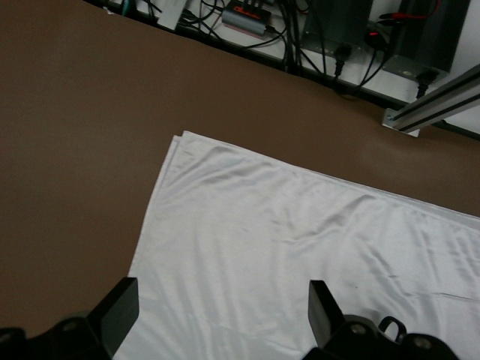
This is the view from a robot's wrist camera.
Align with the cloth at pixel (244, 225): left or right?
right
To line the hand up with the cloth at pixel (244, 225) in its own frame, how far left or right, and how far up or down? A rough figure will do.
1 centimeter right / 6 centimeters down
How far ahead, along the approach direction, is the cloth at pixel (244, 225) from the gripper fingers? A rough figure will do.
41 centimeters
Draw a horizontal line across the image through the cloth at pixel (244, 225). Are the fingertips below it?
yes
